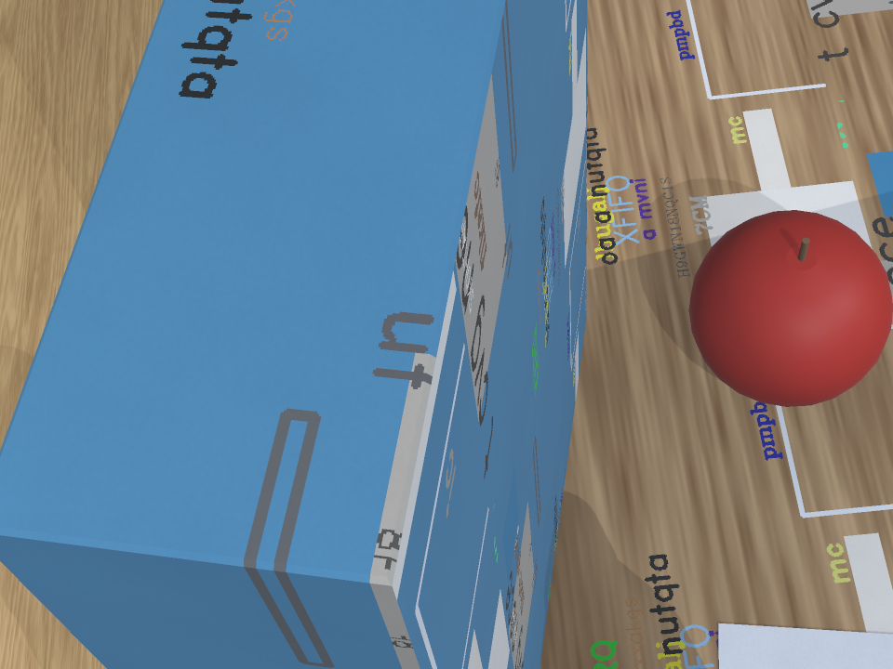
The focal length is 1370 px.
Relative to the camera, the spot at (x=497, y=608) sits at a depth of 29.7 cm.
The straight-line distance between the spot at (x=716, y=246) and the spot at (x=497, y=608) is 21.8 cm.
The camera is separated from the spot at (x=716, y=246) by 47.7 cm.
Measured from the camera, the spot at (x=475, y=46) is 21.0 cm away.
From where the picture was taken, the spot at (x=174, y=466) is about 17.8 cm away.
